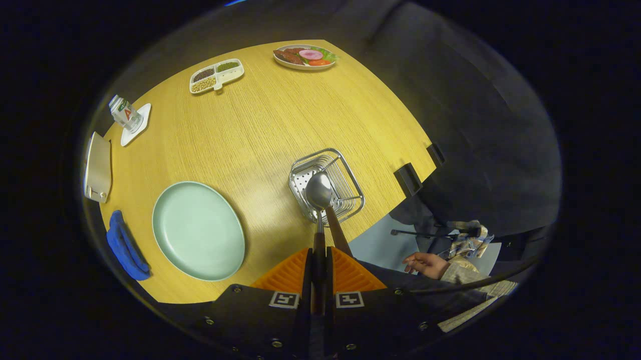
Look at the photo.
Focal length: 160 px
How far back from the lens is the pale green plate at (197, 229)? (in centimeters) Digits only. 20.9
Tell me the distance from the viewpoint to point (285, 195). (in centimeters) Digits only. 28.5
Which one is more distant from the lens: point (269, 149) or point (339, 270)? point (269, 149)
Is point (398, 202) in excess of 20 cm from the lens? Yes.
